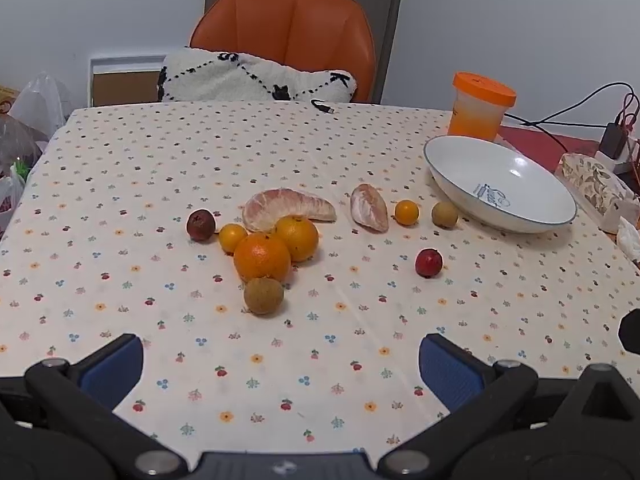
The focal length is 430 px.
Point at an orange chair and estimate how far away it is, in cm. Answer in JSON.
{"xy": [289, 36], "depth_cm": 102.1}
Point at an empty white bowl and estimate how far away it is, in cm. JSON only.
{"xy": [539, 191], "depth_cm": 47.6}
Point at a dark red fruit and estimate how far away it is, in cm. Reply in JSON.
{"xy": [200, 224], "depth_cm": 34.3}
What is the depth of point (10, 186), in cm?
131.1
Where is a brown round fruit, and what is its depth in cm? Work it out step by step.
Location: (264, 296)
Edges: (243, 296), (283, 296)
Size in pixels = 283 - 243 = 40 px
Physical size ≈ 2.7 cm
Depth = focal length × physical size / size in pixels = 430 × 2.7 / 40 = 29.0 cm
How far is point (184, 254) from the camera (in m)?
0.338
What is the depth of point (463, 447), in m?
0.064
